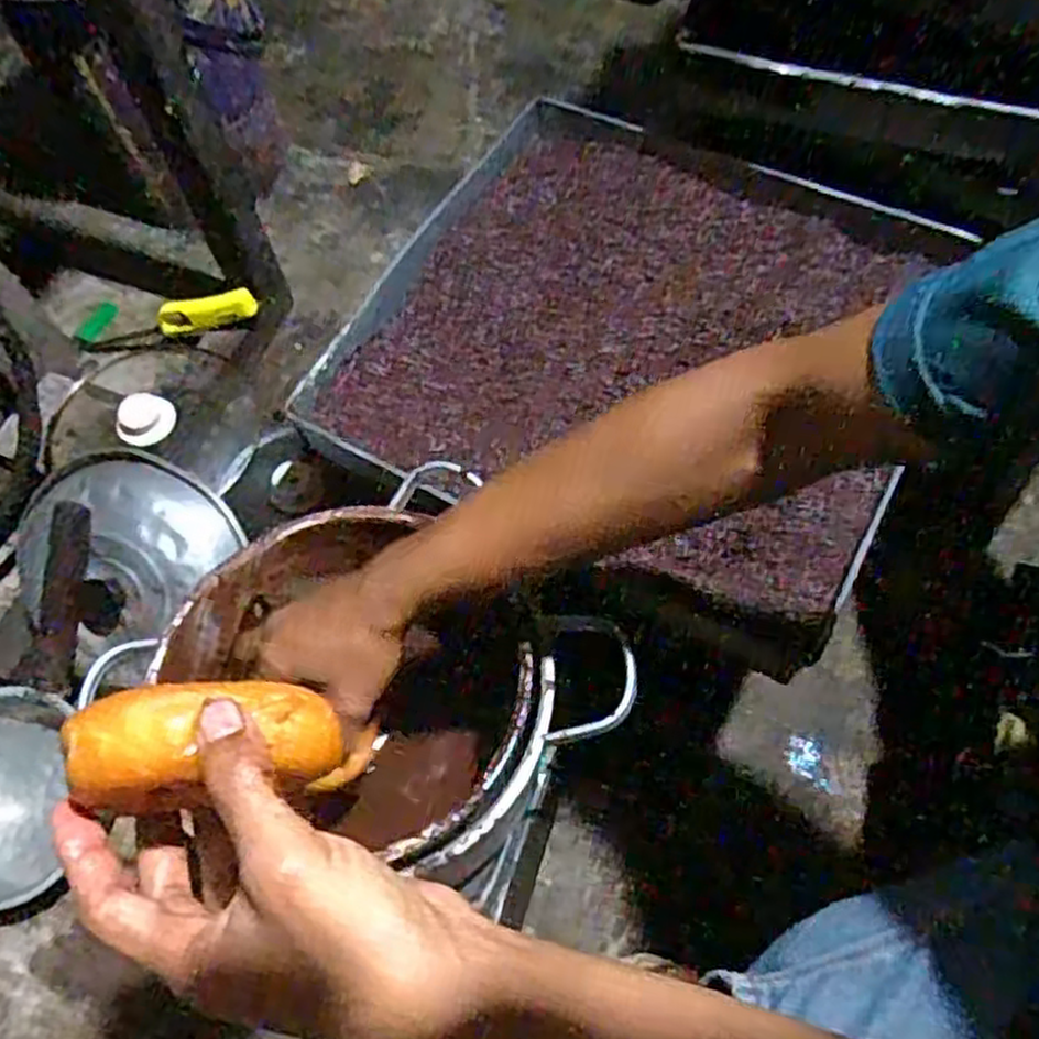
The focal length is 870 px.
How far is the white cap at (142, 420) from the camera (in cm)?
89.7
